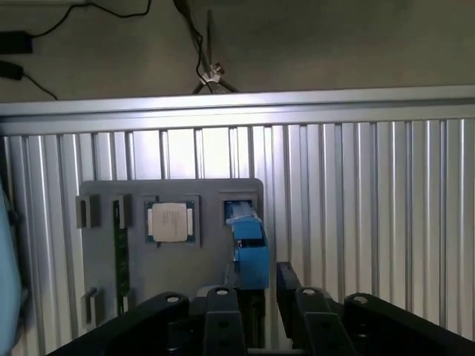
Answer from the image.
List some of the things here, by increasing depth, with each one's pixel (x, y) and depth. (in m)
- light blue object: [251, 250]; 0.174 m
- green RAM module: [121, 246]; 0.315 m
- gray plastic tray: [154, 269]; 0.332 m
- metal tripod: [211, 78]; 0.791 m

